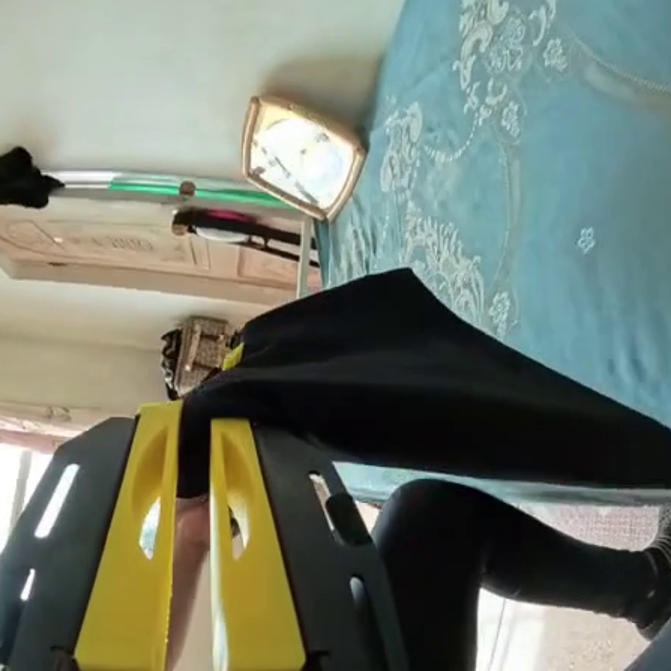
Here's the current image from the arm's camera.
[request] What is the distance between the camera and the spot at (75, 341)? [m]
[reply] 3.63 m
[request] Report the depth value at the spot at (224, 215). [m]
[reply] 1.80 m
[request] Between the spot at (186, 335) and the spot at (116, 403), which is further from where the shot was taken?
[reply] the spot at (116, 403)
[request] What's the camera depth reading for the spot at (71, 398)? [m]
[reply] 3.45 m
